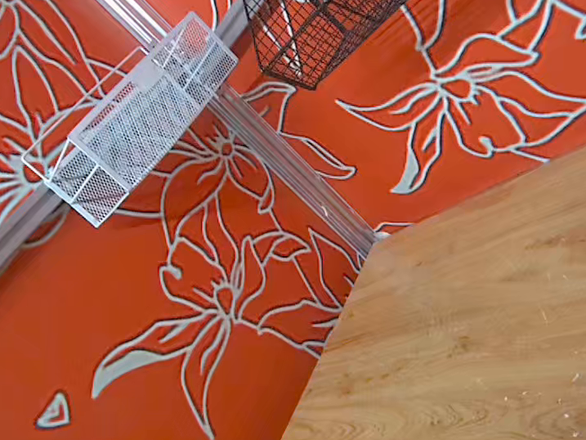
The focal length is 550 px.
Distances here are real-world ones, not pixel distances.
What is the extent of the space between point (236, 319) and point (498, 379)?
0.421 metres

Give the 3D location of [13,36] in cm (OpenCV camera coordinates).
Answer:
(-37.9, -23.3, 76.3)

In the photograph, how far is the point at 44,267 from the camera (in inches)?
27.34

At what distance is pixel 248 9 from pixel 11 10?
330 mm

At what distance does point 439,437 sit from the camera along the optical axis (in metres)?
0.500

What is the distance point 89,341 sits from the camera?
2.290ft

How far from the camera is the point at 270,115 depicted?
2.940ft

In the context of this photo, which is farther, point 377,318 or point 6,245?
point 377,318

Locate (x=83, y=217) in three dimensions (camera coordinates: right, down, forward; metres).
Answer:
(-0.277, -0.002, 0.738)

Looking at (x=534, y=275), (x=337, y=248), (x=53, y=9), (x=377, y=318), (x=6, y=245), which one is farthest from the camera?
(x=337, y=248)

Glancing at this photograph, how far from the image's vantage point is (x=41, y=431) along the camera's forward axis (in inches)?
25.22

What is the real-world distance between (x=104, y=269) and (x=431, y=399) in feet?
1.461

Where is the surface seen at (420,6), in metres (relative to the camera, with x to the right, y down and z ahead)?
(0.150, -0.236, 0.649)

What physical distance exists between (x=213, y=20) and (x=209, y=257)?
1.056 feet

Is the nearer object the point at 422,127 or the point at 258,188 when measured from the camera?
the point at 422,127

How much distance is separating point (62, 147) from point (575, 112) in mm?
652

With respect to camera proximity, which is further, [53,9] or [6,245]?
[53,9]

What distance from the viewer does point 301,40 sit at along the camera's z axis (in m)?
0.732

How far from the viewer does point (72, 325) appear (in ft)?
2.269

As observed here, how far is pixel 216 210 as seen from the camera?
0.849 m

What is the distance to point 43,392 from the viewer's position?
0.654m

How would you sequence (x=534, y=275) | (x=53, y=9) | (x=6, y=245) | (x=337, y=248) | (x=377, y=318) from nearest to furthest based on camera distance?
(x=534, y=275) < (x=6, y=245) < (x=377, y=318) < (x=53, y=9) < (x=337, y=248)

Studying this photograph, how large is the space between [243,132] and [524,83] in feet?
1.442
